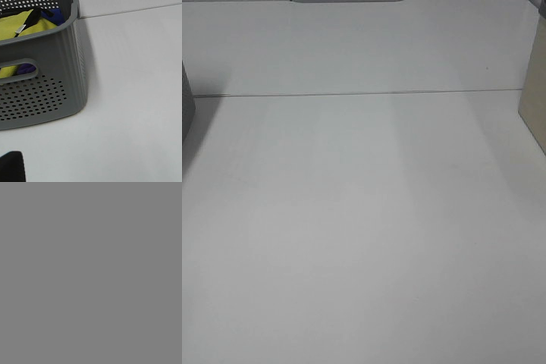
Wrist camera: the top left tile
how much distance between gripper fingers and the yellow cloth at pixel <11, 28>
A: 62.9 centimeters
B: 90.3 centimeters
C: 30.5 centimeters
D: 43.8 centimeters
D
